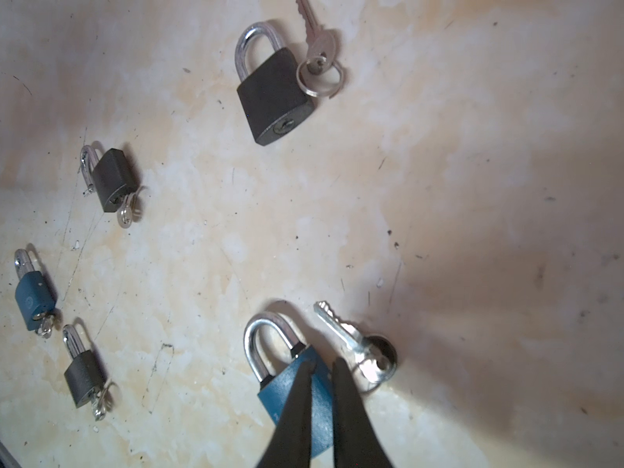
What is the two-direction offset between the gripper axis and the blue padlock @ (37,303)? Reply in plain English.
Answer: Aligning the claw with the blue padlock @ (37,303) in the gripper frame takes 24.1 centimetres left and 6.8 centimetres down.
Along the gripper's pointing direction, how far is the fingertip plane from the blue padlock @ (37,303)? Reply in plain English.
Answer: Around 11.6 centimetres to go.
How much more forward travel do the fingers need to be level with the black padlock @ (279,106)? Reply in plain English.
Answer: Estimated 6.6 centimetres.
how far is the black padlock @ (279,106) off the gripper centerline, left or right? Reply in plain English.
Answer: About 1.6 centimetres left, I think.
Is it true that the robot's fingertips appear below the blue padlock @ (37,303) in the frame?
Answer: Yes.
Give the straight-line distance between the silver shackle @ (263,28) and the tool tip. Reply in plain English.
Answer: The fingertips are 14.7 centimetres from the silver shackle @ (263,28).
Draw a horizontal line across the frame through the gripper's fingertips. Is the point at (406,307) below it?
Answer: No.
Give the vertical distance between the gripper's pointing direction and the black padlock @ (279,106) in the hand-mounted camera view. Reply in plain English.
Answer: Move 8.0 centimetres up.
